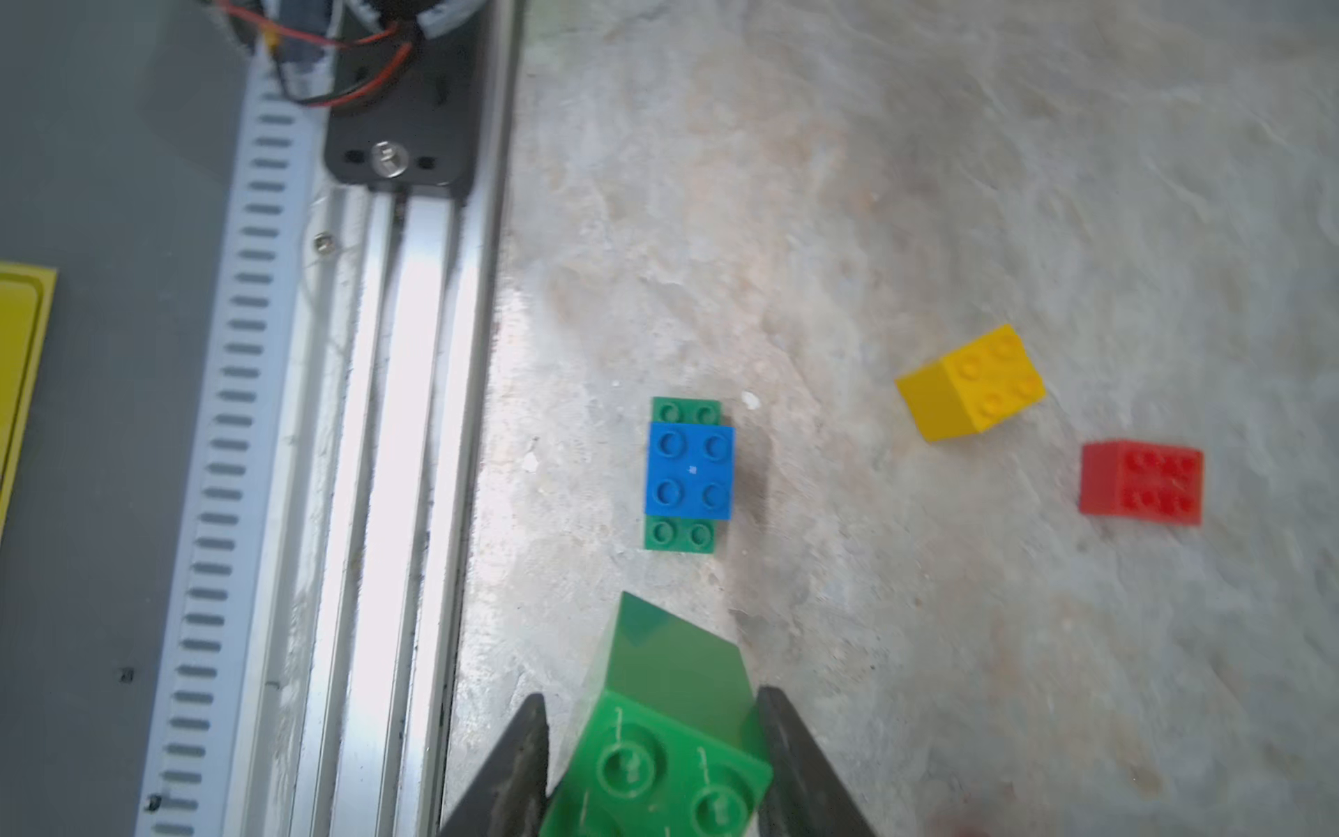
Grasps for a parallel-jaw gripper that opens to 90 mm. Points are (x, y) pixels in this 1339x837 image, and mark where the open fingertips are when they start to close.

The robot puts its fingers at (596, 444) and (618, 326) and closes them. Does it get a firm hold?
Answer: No

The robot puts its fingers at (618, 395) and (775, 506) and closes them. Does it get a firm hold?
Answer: Yes

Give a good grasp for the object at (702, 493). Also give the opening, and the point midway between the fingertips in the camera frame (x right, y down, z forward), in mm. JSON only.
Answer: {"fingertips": [[623, 464], [748, 476]], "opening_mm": 56, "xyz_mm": [15, 14, 208]}

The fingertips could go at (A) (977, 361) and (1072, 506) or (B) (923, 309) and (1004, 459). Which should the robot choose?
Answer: B

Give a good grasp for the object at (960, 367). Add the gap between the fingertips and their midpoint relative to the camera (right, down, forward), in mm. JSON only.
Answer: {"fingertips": [[928, 477], [971, 307]], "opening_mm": 78, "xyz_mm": [138, -20, 217]}

